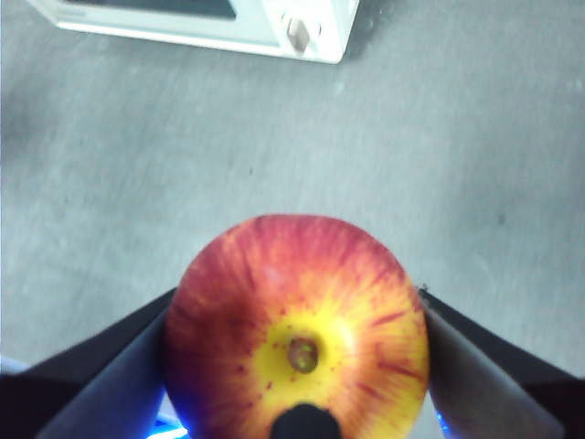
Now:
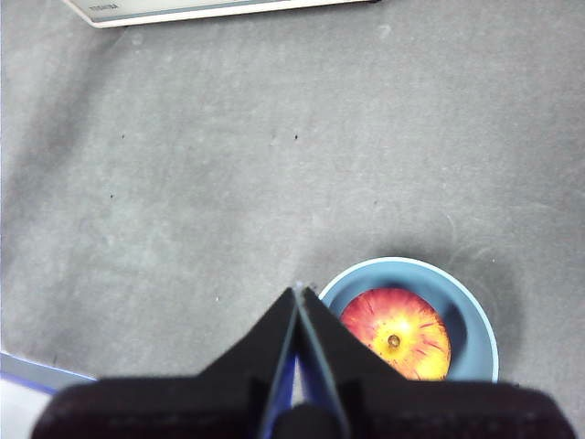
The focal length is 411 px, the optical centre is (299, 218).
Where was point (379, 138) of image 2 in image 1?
[323, 186]
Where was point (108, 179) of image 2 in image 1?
[63, 182]
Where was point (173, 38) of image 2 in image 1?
[140, 51]
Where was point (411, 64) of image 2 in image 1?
[357, 124]
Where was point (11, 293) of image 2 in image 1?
out of view
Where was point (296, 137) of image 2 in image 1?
[251, 172]
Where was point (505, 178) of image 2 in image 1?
[419, 238]
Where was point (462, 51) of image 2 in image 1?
[399, 121]
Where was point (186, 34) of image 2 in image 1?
[154, 49]
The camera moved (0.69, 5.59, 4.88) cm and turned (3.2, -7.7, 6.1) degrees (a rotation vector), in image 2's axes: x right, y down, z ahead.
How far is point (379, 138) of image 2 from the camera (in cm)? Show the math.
In image 1: (323, 186)
Lens distortion: small
With the camera's turn undone = (323, 186) rotated by (-3.2, 7.7, -6.1) degrees = (377, 203)
Shift in y = 203 - 138 = 65 px
Pixels from centre = 203 - 218 = -15 px
Depth = (focal length × move down - pixels from centre × move ahead) / shift = (411 × 5.59 - (-15) × 4.88) / 65 = (2297.49 - (-73.2)) / 65 = 2370.69 / 65 = 36.5 cm
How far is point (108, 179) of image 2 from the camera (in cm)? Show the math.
In image 1: (63, 182)
Lens distortion: small
With the camera's turn undone = (63, 182) rotated by (-3.2, 7.7, -6.1) degrees = (131, 227)
Shift in y = 227 - 179 = 48 px
Pixels from centre = 227 - 218 = 9 px
Depth = (focal length × move down - pixels from centre × move ahead) / shift = (411 × 5.59 - 9 × 4.88) / 48 = (2297.49 - 43.92) / 48 = 2253.57 / 48 = 46.9 cm
